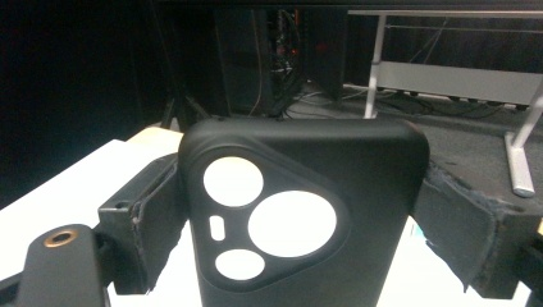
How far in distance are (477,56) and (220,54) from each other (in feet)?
4.67

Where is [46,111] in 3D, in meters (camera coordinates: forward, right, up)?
(1.010, -0.819, 0.150)

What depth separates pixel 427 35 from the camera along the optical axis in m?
1.58

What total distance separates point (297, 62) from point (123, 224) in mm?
2051

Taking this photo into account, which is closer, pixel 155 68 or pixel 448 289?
pixel 448 289

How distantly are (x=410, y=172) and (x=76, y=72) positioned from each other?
4.336 ft

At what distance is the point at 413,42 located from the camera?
162.6cm

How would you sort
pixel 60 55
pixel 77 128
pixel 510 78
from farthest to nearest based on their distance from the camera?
pixel 510 78, pixel 77 128, pixel 60 55

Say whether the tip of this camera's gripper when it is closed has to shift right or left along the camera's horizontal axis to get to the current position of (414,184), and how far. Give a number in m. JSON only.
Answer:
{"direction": "right", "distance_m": 0.036}

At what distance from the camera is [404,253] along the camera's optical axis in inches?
13.33

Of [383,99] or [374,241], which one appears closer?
[374,241]

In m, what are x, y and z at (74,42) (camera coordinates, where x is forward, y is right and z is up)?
(1.057, -0.750, 0.422)

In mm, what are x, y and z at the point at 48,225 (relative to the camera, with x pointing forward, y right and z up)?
(416, -336, -110)

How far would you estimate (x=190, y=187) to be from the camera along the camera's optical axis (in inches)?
3.34

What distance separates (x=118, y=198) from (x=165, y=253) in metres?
0.02

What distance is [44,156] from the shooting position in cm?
103.0

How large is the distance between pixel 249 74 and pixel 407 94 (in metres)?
1.23

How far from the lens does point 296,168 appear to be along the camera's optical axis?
82 millimetres

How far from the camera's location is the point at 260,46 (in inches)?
54.80

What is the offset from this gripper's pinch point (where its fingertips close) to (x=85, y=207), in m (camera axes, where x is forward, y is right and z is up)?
(0.331, -0.306, -0.082)

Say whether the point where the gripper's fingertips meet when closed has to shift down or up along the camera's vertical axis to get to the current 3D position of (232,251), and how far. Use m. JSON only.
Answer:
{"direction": "down", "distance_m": 0.026}

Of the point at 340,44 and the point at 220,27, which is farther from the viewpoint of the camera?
the point at 340,44

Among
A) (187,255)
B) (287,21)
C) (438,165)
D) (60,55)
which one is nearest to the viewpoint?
(438,165)

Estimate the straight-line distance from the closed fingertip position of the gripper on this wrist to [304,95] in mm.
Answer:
2083

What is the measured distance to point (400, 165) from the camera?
3.27 inches

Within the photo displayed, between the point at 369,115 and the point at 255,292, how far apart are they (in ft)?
5.65

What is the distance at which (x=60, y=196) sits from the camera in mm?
467
